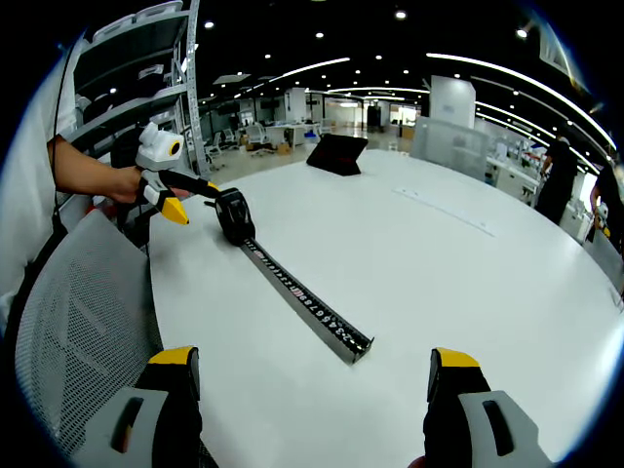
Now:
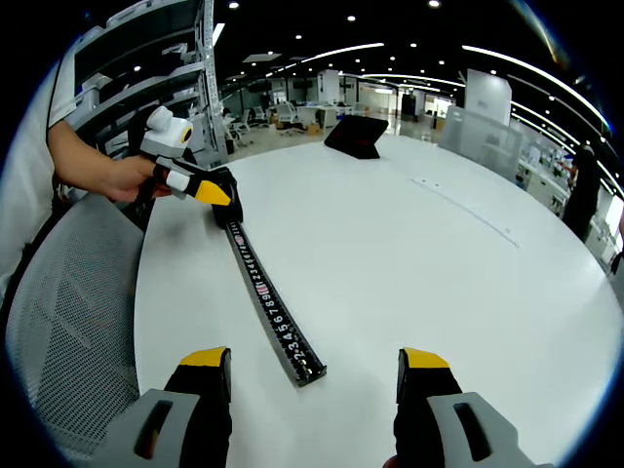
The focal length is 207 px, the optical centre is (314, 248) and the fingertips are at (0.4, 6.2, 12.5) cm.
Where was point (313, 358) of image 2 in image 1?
[359, 337]
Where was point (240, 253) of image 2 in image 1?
[265, 265]
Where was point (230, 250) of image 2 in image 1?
[251, 263]
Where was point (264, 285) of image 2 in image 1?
[297, 288]
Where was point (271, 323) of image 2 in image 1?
[316, 317]
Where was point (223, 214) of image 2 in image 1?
[237, 233]
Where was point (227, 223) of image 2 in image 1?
[242, 241]
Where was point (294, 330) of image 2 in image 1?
[337, 318]
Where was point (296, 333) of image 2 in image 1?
[339, 321]
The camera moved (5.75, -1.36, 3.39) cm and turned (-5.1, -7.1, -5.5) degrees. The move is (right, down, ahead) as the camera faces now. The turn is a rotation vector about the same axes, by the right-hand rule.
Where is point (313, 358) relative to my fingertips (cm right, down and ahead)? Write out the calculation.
In image 1: (359, 337)
Lens distortion: small
Corrected for the turn = (359, 337) rotated by (5.1, 7.1, 5.5) degrees = (377, 323)
Disparity in x = 377 - 313 = 64 px
Pixels from centre = 377 - 314 = 63 px
Depth = (focal length · move right - pixels from centre · move ahead) / disparity = (207 · 5.75 - 63 · 3.39) / 64 = (1190.25 - 213.57) / 64 = 976.68 / 64 = 15.3 cm
Right of the camera ≈ -0.1 cm
Down from the camera ≈ 9.1 cm
Offset = (right, down, depth) - fingertips = (-0.1, 9.1, 15.3) - (0.4, 6.2, 12.5) = (-0.5, 2.9, 2.8) cm
Would the fingertips close on that exact spot? no
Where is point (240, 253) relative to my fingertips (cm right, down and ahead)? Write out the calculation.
In image 1: (265, 265)
Lens distortion: small
Corrected for the turn = (265, 265) rotated by (5.1, 7.1, 5.5) degrees = (291, 243)
Disparity in x = 291 - 240 = 51 px
Pixels from centre = 291 - 314 = -23 px
Depth = (focal length · move right - pixels from centre · move ahead) / disparity = (207 · 5.75 - (-23) · 3.39) / 51 = (1190.25 - (-77.97)) / 51 = 1268.22 / 51 = 24.9 cm
Right of the camera ≈ -9.3 cm
Down from the camera ≈ 0.7 cm
Offset = (right, down, depth) - fingertips = (-9.3, 0.7, 24.9) - (0.4, 6.2, 12.5) = (-9.7, -5.5, 12.4) cm
Would the fingertips close on that exact spot? no
